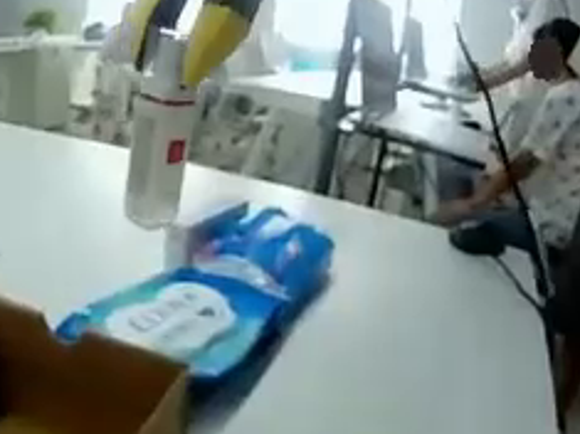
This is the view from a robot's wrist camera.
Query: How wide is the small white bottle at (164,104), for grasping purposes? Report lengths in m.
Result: About 0.035 metres.
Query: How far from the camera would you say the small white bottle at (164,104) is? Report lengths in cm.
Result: About 28.8 centimetres.
